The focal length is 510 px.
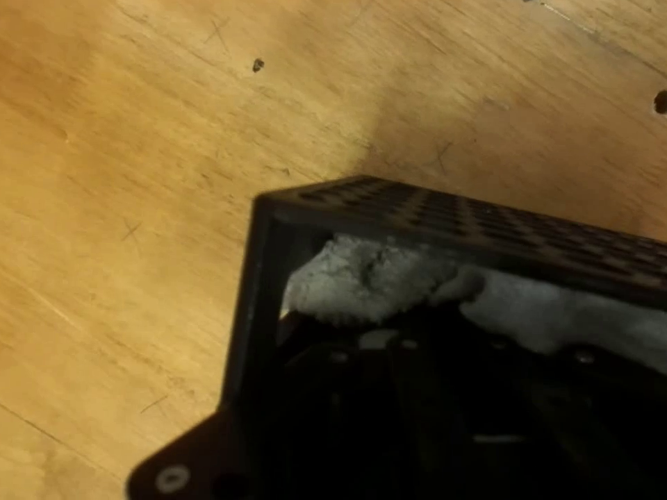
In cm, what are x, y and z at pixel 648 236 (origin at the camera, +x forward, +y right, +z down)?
(21.5, 13.3, -0.6)

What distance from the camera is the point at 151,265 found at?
253mm

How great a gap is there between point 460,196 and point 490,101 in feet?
0.14

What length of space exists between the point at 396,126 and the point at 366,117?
0.01m

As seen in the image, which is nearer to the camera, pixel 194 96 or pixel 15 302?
pixel 194 96

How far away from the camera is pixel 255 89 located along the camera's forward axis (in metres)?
0.23

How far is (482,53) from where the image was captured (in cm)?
21.0

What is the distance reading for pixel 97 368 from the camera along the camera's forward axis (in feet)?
0.88

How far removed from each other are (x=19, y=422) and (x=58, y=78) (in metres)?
0.19

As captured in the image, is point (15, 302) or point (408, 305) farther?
point (15, 302)

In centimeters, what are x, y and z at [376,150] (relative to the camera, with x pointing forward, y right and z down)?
(22.5, 1.9, -4.4)

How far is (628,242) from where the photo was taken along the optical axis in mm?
177

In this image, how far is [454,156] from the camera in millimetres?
220

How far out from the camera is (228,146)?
0.23 m

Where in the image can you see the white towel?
(359, 285)

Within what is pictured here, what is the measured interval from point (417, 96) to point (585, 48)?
68 millimetres

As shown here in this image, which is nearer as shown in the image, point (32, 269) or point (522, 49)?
point (522, 49)

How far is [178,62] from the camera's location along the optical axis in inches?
9.08
